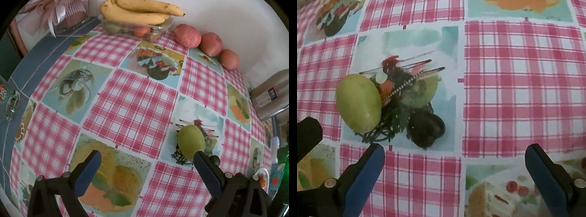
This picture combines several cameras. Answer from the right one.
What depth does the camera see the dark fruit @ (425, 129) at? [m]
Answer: Looks like 0.124 m.
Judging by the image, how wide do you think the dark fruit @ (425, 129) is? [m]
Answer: Approximately 0.026 m.
